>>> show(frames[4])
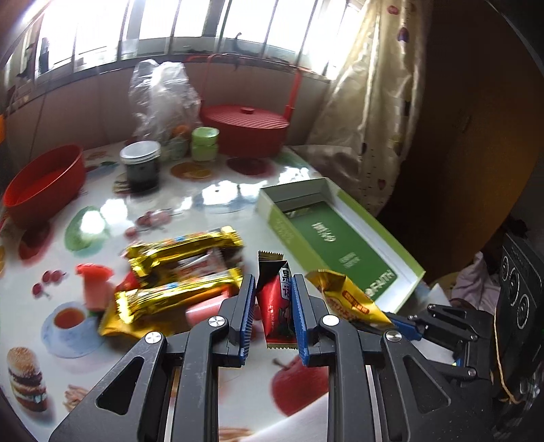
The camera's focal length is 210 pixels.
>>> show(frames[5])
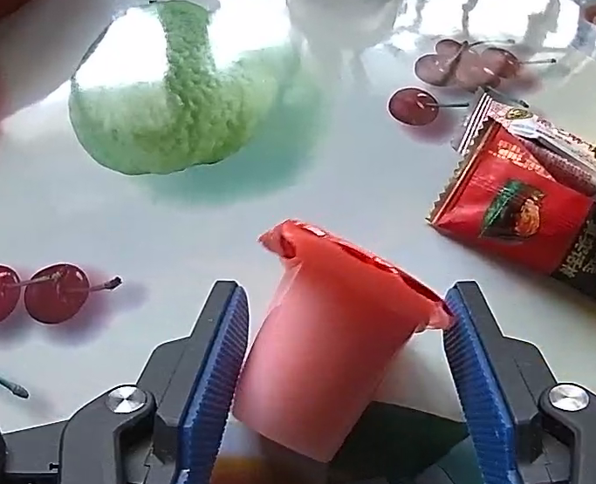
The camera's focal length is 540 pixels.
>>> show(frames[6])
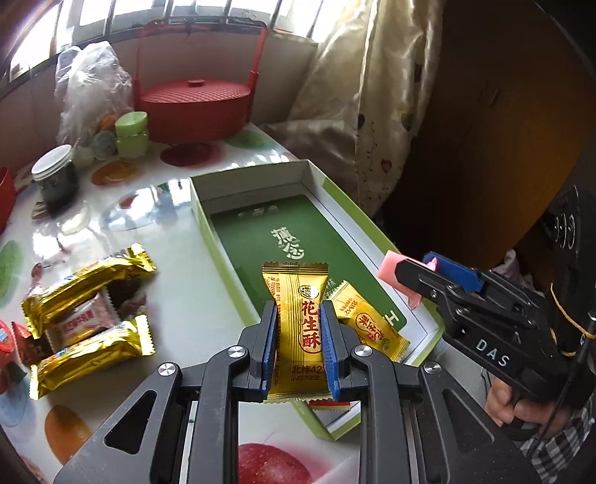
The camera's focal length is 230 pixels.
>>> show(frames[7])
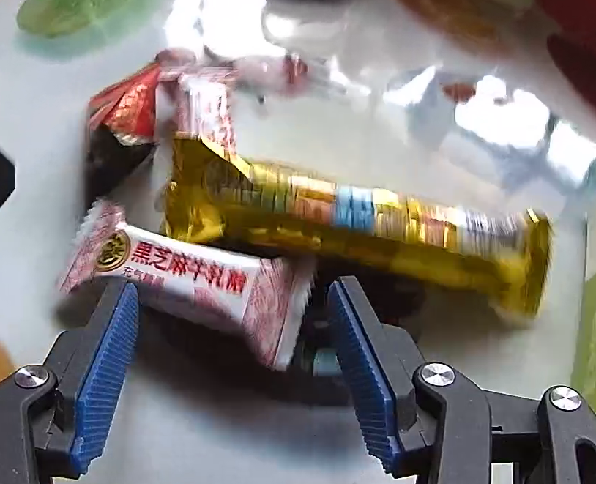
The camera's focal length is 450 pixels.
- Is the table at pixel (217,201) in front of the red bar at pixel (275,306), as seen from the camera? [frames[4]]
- No
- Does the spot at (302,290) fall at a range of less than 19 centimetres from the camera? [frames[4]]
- Yes
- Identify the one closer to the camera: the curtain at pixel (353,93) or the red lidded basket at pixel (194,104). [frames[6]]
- The red lidded basket
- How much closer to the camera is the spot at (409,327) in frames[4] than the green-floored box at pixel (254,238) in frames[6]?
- 9.5 centimetres
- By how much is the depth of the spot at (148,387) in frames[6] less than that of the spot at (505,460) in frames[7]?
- 2.4 centimetres
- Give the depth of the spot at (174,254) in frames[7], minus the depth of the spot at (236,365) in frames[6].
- 5.0 centimetres
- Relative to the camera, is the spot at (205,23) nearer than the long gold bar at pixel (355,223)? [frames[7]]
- No
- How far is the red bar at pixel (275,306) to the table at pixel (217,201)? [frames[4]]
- 24.3 centimetres
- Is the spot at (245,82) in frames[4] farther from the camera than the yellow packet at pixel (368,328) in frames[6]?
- Yes
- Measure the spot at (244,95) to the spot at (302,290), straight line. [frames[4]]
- 61.6 centimetres
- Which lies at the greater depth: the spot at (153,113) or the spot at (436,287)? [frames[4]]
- The spot at (153,113)
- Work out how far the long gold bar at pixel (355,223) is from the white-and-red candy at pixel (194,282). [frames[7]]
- 4.8 centimetres
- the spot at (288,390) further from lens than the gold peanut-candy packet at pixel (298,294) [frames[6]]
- No
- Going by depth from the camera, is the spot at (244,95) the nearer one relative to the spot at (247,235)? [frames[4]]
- No
